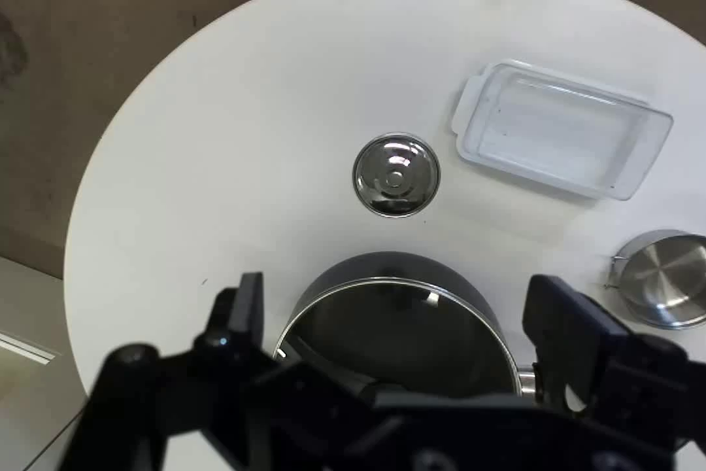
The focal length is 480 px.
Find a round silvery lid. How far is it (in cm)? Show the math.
Pixel: (396, 164)
Edges: (353, 174), (438, 174)
Apparent span = 438 - 353 = 85 px
True span ≈ 9.3 cm
Depth = focal length · true span / apparent span = 480 · 9.3 / 85 = 52.5 cm
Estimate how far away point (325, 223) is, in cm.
57.1
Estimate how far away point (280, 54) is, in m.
0.523
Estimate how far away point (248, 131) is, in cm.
55.9
